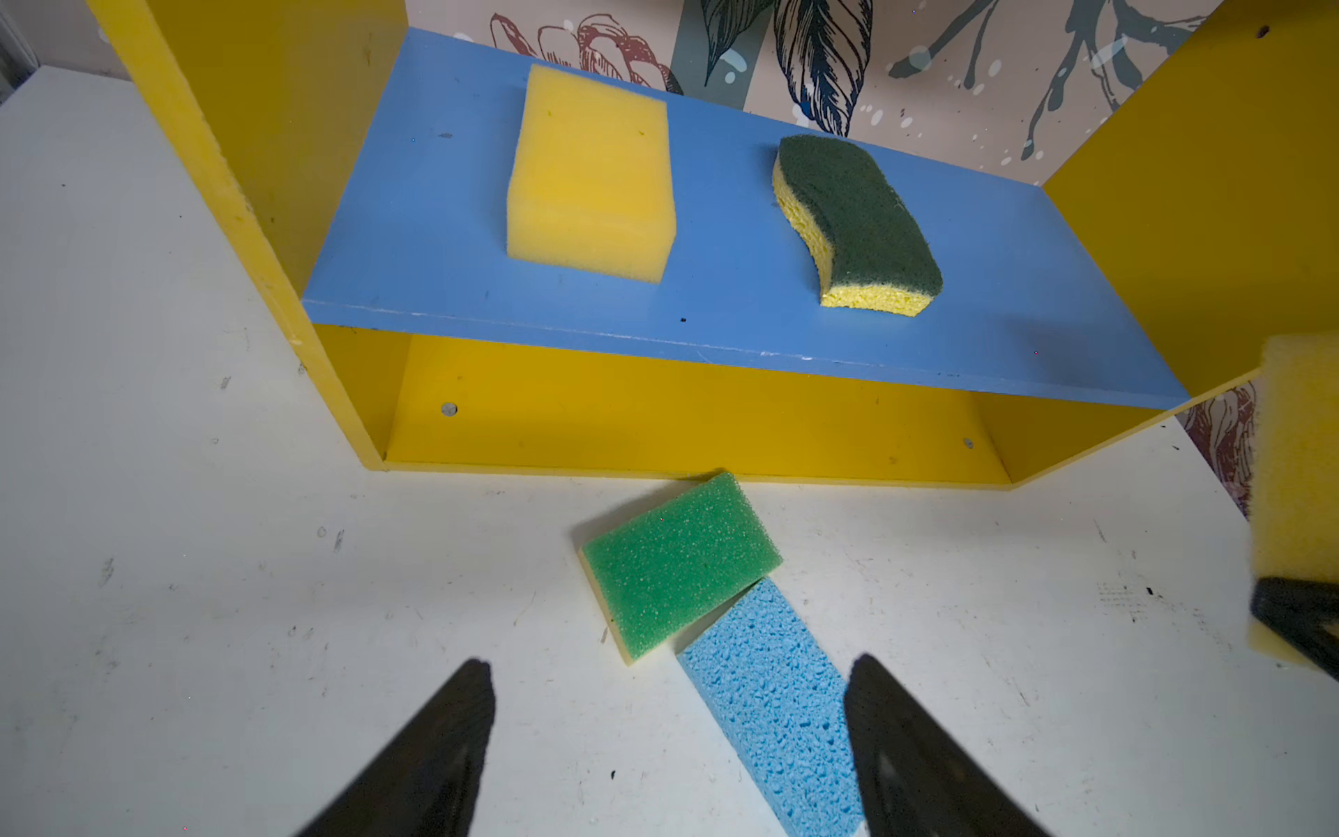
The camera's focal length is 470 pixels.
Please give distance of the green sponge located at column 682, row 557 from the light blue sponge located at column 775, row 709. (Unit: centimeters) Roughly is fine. 9 cm
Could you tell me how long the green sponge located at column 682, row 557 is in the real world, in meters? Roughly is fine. 0.12 m
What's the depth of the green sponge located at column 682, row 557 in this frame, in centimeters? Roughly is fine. 29 cm
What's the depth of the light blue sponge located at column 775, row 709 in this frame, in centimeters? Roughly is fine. 27 cm
